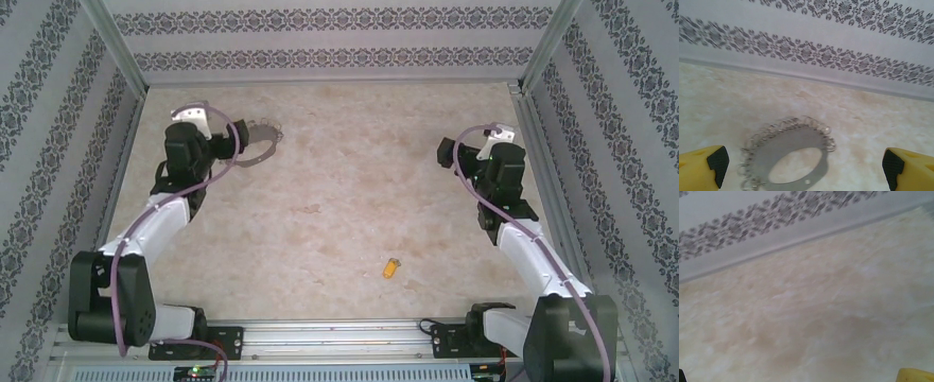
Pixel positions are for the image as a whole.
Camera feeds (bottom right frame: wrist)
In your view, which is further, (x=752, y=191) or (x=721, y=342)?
(x=752, y=191)

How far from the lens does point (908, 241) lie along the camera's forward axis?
1.320 ft

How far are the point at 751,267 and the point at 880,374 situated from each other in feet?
1.125

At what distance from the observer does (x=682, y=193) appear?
415 millimetres

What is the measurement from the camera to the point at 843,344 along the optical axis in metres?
0.300

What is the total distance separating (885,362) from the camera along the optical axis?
0.883 ft

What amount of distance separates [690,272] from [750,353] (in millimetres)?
331

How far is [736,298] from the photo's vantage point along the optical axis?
42.4 centimetres

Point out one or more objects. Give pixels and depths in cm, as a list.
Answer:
- patterned wall (725, 216): 45.6 cm

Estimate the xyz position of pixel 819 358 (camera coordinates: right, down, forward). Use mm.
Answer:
(18, 99, 294)

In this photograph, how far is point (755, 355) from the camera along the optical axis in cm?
32.3

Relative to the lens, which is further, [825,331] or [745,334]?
[745,334]

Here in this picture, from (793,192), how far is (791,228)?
7.6 cm

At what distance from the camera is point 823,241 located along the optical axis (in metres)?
0.471

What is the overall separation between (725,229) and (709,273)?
123 mm

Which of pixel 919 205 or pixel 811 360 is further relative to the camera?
pixel 919 205

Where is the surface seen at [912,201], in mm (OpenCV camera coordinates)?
(225, -180, 481)

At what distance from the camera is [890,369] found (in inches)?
10.34
